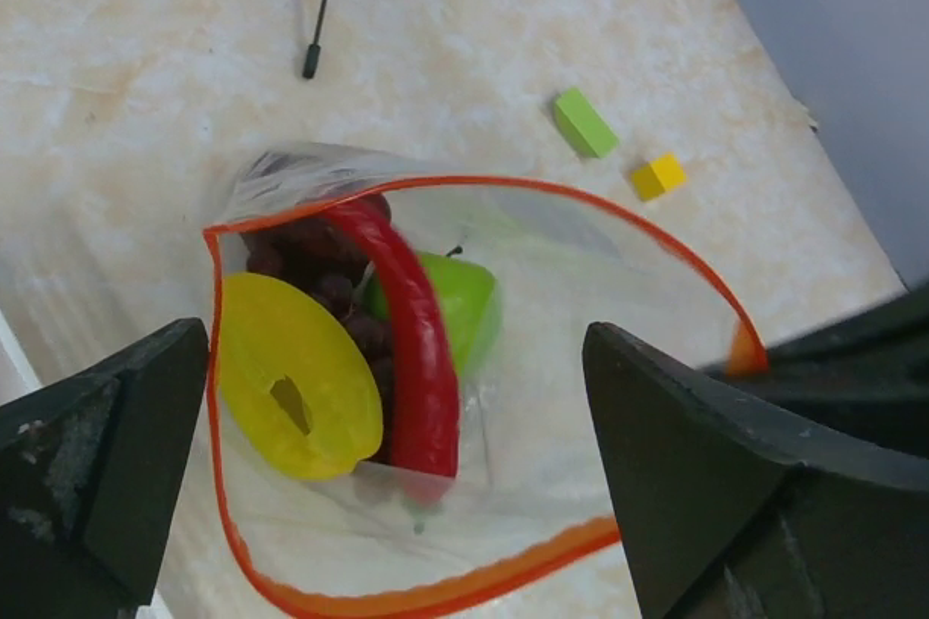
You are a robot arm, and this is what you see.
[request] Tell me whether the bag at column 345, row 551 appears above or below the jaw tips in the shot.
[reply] below
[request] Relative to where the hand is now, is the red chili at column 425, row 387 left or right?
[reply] right
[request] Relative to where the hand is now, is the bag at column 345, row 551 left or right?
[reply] left
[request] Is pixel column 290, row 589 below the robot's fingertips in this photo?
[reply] yes
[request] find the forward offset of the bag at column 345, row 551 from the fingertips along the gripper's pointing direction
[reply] 0.026 meters
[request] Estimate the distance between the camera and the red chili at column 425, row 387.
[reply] 0.262 meters
